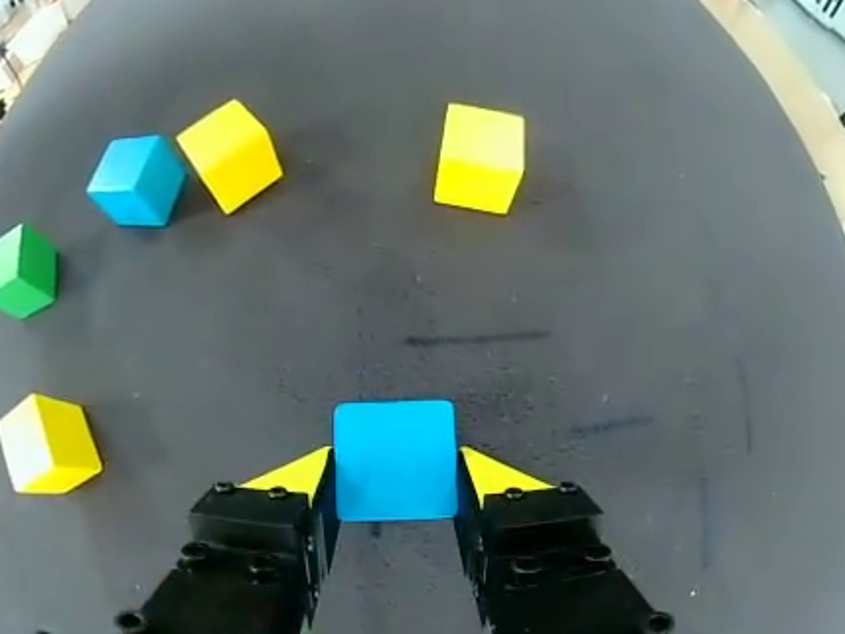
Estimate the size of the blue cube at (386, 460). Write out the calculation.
Real size ≈ 3.0 cm
Opposite edges: (336, 462), (457, 459)
Size in the image = √((457 - 336)² + (462 - 459)²) = 121 px
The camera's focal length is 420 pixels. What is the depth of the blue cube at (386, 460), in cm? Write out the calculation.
Depth = focal length · real size / size in the image = 420 · 3.0 / 121 = 10.4 cm
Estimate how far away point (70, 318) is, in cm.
14.4
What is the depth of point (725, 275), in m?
0.160
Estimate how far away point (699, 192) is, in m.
0.177
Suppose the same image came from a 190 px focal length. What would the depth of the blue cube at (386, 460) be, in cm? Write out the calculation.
Depth = focal length · real size / size in the image = 190 · 3.0 / 121 = 4.7 cm
